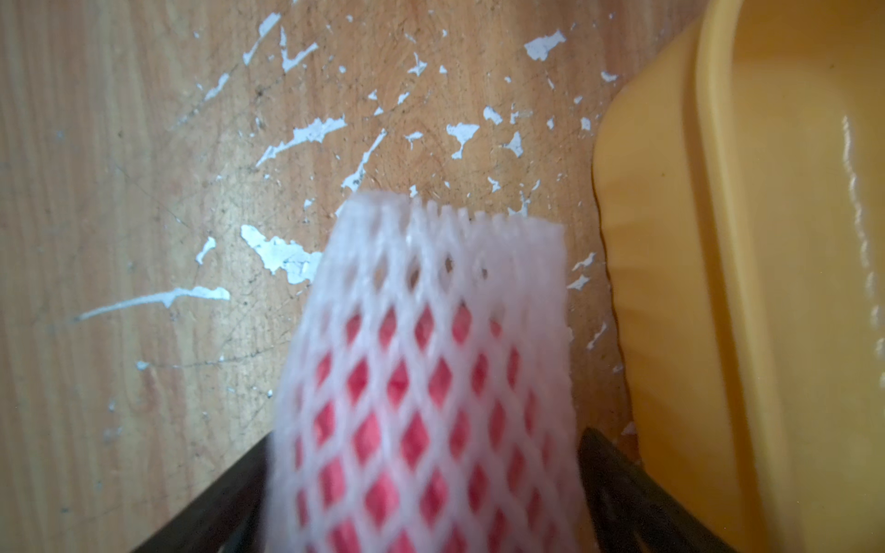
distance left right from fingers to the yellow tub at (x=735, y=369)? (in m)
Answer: 0.077 meters to the right
